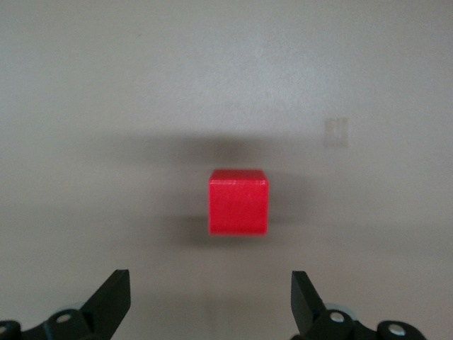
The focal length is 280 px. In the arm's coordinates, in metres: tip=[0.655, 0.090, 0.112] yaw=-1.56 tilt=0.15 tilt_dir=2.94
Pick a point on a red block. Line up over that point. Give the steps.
Red block: pixel (238, 191)
Going straight down, the gripper lands at: (218, 231)
Error right in the image ~ 0.016 m
Error up in the image ~ 0.034 m
Image right, in the arm's axes = (cos(yaw), sin(yaw)) = (cos(-1.56), sin(-1.56)) = (0.011, -1.000)
Image up, in the arm's axes = (-sin(yaw), cos(yaw)) = (1.000, 0.011)
Move = error right * image right + error up * image up = 0.016 * (0.011, -1.000) + 0.034 * (1.000, 0.011) = (0.034, -0.016) m
Target = tip + move = (0.655, 0.090) + (0.034, -0.016) = (0.689, 0.074) m
Distance to move = sqrt(0.034**2 + (-0.016)**2) = 0.038 m
Lined up before the move (within 0.02 m)? 0.038 >= 0.02, so no
